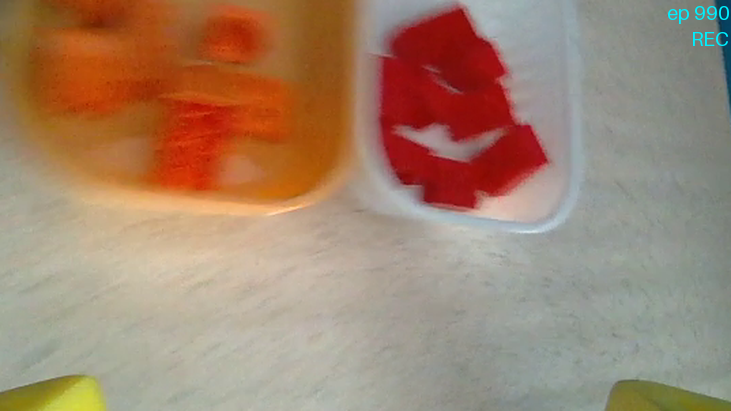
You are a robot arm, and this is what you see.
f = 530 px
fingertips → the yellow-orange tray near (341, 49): 231 millimeters
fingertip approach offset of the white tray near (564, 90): 293 millimeters
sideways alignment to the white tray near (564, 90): 142 millimeters to the right
